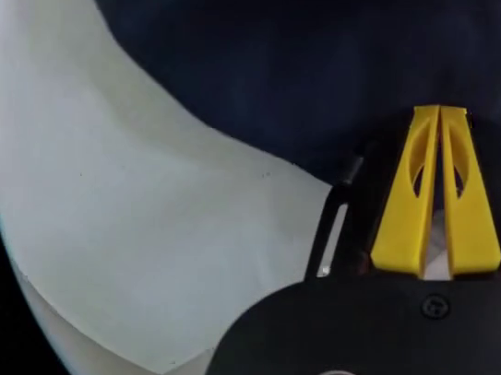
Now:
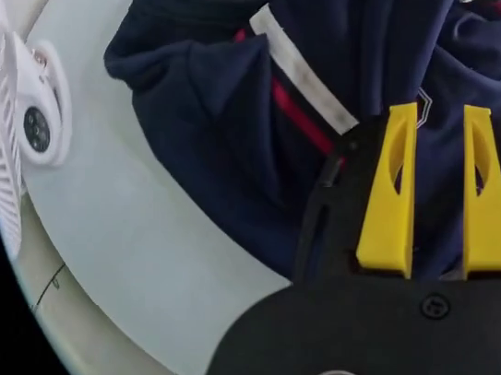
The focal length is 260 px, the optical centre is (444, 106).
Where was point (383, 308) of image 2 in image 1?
on the gripper
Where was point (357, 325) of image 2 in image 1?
on the gripper
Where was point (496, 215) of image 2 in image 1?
moved
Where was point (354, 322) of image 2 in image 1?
on the gripper
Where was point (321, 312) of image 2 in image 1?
on the gripper
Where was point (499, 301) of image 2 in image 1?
on the gripper
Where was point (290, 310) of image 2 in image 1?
on the gripper
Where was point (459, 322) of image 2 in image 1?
on the gripper
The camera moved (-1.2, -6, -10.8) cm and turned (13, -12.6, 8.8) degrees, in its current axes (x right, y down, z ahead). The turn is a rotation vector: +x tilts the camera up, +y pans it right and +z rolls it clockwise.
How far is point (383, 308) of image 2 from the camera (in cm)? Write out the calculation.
Same point in image 1: it moves with the camera, so can't triangulate
Depth by eye: about 4.5 cm
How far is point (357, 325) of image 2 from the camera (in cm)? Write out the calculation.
Same point in image 1: it moves with the camera, so can't triangulate
Depth by eye: about 4.1 cm
